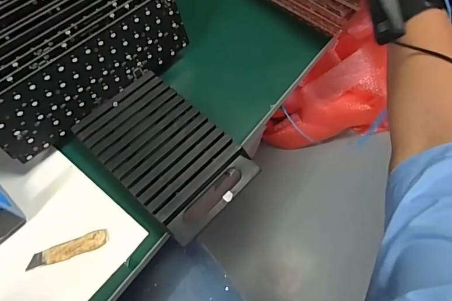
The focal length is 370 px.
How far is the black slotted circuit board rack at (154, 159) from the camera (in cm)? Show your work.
Edge pixels: (113, 98), (223, 209)
Physical size parallel to the image plane ≈ 20.4 cm
Apparent size = √((223 - 113)² + (209 - 98)²) = 156 px
Depth = focal length × physical size / apparent size = 370 × 20.4 / 156 = 48.4 cm
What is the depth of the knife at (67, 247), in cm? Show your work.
Edge pixels: (26, 266), (108, 235)
Physical size parallel to the image plane ≈ 10.1 cm
Apparent size = √((108 - 26)² + (266 - 235)²) = 88 px
Depth = focal length × physical size / apparent size = 370 × 10.1 / 88 = 42.5 cm
